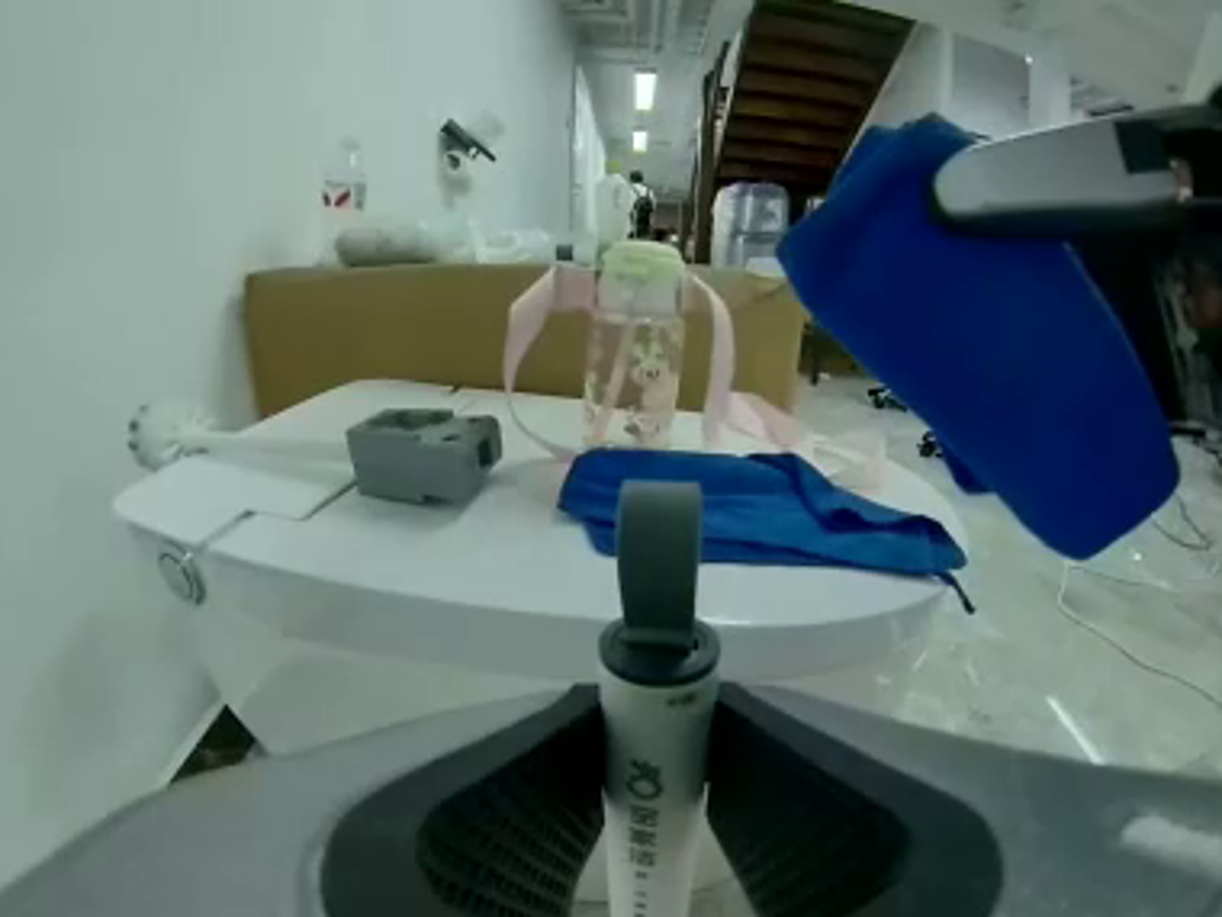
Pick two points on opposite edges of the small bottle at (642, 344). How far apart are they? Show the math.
Physical span ≈ 7.5 cm
Edge pixels: (590, 341), (683, 348)
Apparent span = √((683 − 590)² + (348 − 341)²) = 93 px
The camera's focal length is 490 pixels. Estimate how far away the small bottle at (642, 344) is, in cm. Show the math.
Distance = focal length × physical span ÷ apparent span = 490 × 7.5 ÷ 93 = 39.5 cm
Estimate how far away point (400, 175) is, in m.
1.03
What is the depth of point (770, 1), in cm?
275.3
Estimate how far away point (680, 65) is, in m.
3.83
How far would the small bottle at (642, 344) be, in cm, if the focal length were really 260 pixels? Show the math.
Distance = focal length × physical span ÷ apparent span = 260 × 7.5 ÷ 93 = 21.0 cm
